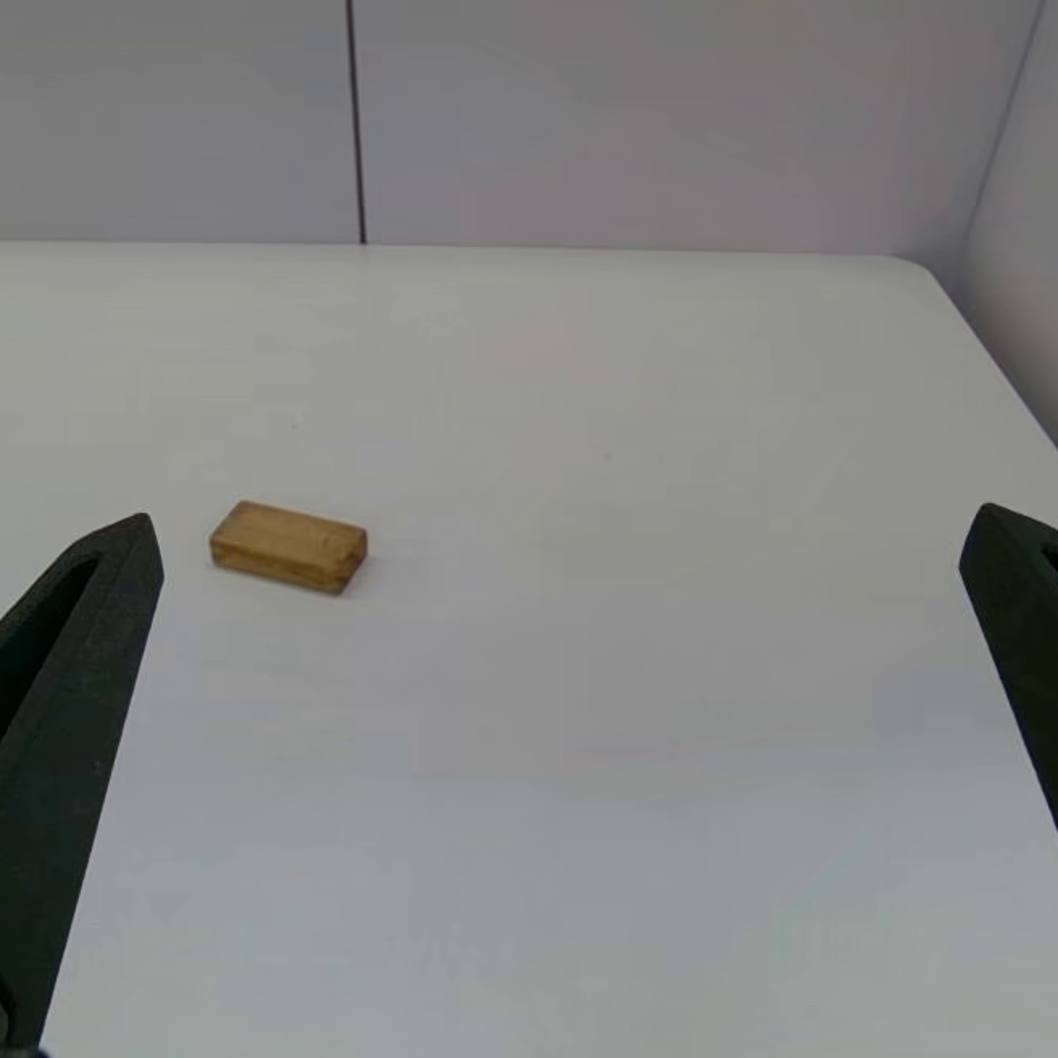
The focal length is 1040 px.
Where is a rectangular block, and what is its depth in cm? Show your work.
Pixel: (305, 550)
Edge pixels: (217, 529), (358, 563)
Apparent span = sqrt((358 - 217)**2 + (563 - 529)**2) = 145 px
Actual span ~ 5.8 cm
Distance = focal length * actual span / apparent span = 1040 * 5.8 / 145 = 41.6 cm
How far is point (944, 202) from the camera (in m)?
0.628
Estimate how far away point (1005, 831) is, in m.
0.316
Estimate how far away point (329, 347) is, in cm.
56.3
